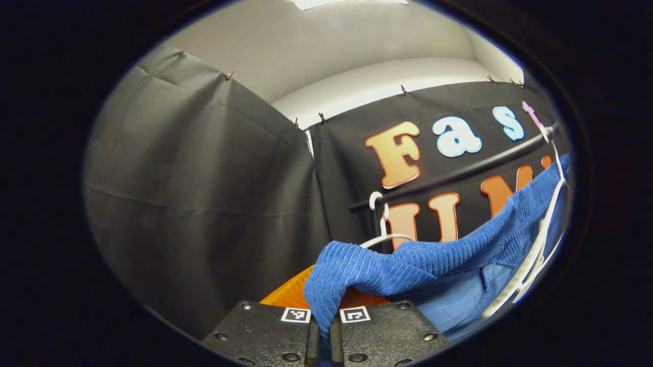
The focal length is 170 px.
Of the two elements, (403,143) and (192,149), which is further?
(403,143)

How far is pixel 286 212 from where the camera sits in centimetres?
57.0

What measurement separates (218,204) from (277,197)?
23.8 cm

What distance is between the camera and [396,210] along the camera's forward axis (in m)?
0.604

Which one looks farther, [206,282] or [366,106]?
[366,106]

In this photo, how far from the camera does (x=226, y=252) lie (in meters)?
0.303

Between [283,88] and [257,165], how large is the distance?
2.068 metres

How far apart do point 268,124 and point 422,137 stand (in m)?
0.714

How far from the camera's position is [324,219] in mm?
772

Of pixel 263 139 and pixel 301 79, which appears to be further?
pixel 301 79

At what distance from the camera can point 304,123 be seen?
104.8cm

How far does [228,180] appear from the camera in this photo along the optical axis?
390mm

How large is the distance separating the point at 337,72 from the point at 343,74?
0.091m

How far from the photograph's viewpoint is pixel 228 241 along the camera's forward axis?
0.322 meters

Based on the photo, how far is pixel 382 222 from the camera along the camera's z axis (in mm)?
278

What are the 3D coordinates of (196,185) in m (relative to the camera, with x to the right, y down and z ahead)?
(-0.304, 0.000, 0.293)

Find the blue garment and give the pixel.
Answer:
[408,262]

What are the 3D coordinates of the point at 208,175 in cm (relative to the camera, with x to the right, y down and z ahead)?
(-29.7, -2.9, 33.6)
